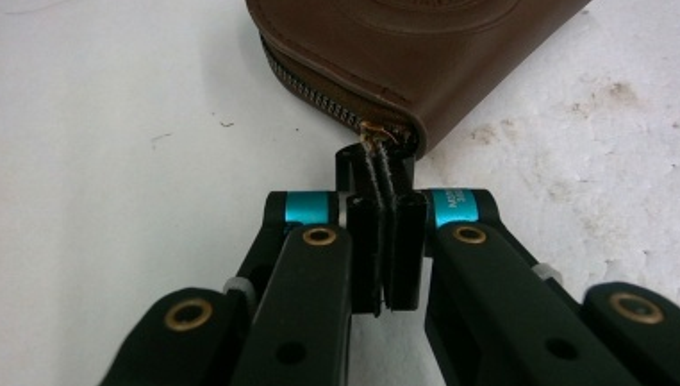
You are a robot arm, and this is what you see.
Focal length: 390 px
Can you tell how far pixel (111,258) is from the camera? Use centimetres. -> approximately 10.6 centimetres
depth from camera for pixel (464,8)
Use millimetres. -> approximately 109 millimetres
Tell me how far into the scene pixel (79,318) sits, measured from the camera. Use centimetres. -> approximately 9.9 centimetres
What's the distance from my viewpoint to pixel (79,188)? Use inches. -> approximately 4.6 inches
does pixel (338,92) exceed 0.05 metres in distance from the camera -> yes
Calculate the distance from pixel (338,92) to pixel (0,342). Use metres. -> approximately 0.108 metres
